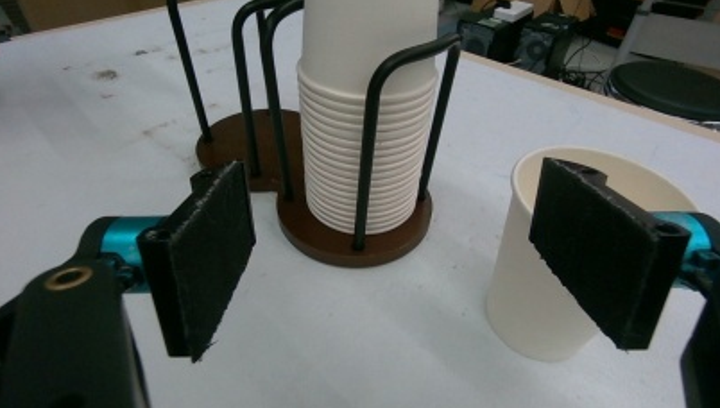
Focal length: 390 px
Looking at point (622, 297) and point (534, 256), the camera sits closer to point (622, 297).
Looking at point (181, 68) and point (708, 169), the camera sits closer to point (708, 169).
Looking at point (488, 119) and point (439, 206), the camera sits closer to point (439, 206).
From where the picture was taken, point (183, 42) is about 26 centimeters away.
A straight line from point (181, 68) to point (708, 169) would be 53 centimeters long.
